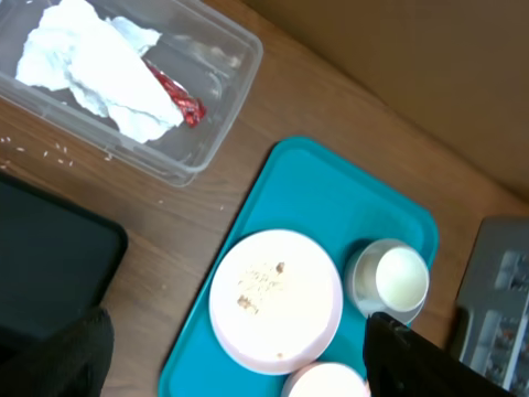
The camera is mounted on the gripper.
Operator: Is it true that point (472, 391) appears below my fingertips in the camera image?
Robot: yes
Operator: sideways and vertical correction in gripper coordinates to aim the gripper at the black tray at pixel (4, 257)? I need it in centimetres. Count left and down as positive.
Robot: (+27.8, +17.3)
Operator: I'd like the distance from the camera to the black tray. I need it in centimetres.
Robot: 41.9
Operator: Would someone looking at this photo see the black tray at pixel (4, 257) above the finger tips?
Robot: yes
